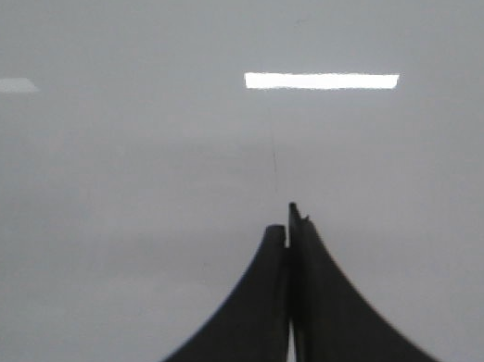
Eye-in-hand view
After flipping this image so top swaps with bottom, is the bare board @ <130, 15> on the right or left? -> left
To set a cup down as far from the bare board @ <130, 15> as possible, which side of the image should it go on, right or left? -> right
